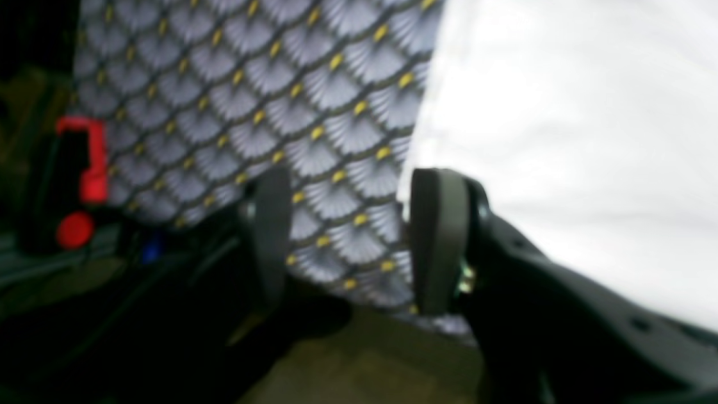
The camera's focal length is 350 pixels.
(1) How far would I have to move to get from the red clamp at (84, 164) to the point at (288, 93) in a straight line? Tell me briefly.
Solution: Roughly 15.1 centimeters in a straight line.
(2) how much further back is the red clamp at (84, 164) compared to the point at (278, 50)
Tell me briefly.
Solution: Around 3.2 centimeters, I think.
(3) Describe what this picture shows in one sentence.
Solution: Two dark gripper fingers reach toward the corner of a white cloth lying on a dark fabric with a fan-like pattern and yellow accents, with a red and black object at the left.
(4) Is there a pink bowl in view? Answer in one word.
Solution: No
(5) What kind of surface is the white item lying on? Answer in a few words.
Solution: A dark, fan-patterned fabric
(6) How far does the camera sit from the point at (288, 93)? Tell me briefly.
Solution: Around 20.0 centimeters.
